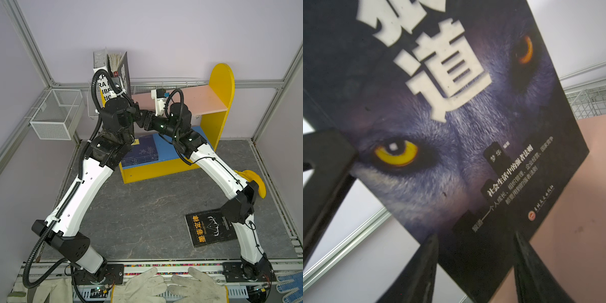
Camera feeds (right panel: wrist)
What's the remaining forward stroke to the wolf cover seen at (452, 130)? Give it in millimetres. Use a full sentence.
The wolf cover seen at (452, 130) lies ahead of the gripper tips, along the gripper axis, by 36 mm.
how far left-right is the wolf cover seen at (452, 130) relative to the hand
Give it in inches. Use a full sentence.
Centering the tool tip on the wolf cover seen at (452, 130) calls for a sideways translation of 0.5 in left.
